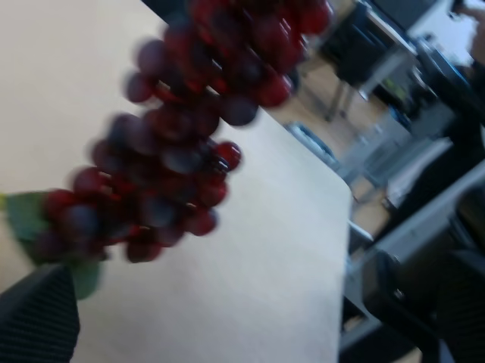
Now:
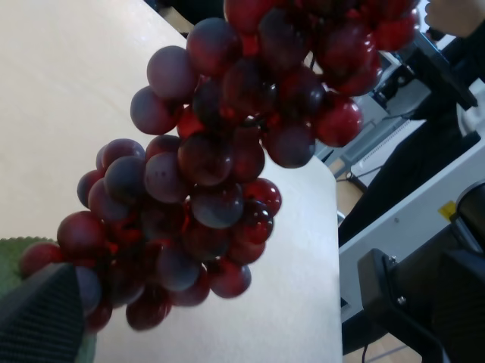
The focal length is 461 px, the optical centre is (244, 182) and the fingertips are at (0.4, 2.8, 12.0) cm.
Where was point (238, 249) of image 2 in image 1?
[204, 195]
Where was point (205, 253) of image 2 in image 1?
[176, 196]
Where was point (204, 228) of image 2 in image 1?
[173, 174]
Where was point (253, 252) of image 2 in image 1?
[216, 196]
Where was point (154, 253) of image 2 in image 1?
[139, 197]
